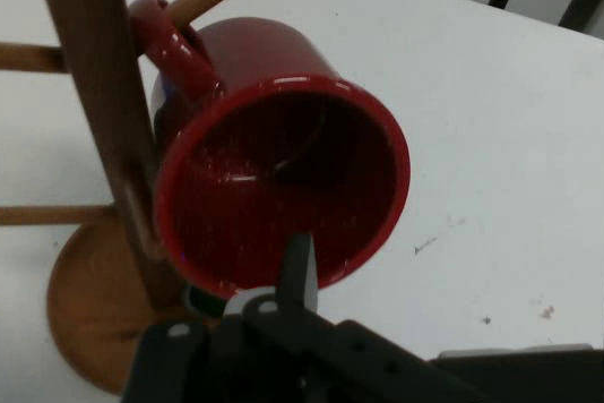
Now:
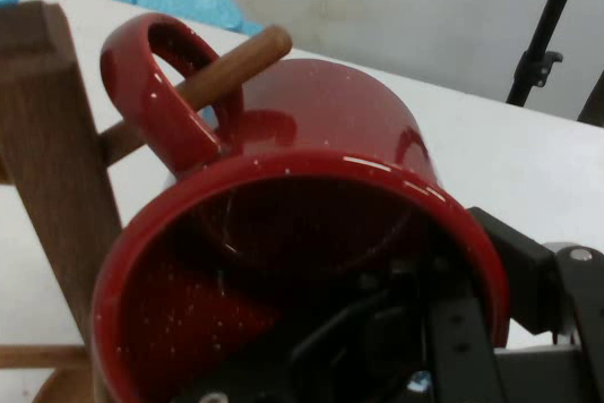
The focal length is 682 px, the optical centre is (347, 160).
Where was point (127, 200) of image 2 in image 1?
hidden
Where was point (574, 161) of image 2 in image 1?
[541, 61]
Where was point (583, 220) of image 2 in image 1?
[544, 115]
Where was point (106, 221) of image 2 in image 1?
[136, 101]
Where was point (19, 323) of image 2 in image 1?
[44, 191]
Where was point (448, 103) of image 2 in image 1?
[430, 4]
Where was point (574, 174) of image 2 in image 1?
[540, 74]
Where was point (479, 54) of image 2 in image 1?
out of view
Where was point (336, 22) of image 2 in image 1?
out of view
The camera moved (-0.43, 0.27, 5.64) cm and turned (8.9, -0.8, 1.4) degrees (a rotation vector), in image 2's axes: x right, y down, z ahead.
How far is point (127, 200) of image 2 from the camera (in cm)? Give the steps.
In image 1: hidden, so can't triangulate
Depth ≈ 49.0 cm
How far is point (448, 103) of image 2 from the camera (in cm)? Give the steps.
In image 1: (430, 4)
Lens distortion: small
Without the rotation = (430, 4) rotated by (-8.9, 0.8, -1.4) degrees = (435, 110)
Shift in x = 435 - 448 = -13 px
Pixels from centre = 435 - 347 = 88 px
Depth = (focal length · move right - pixels from centre · move ahead) / shift = (682 · (-0.43) - 88 · 5.64) / (-13) = (-293.26 - 496.32) / (-13) = -789.58 / (-13) = 60.7 cm
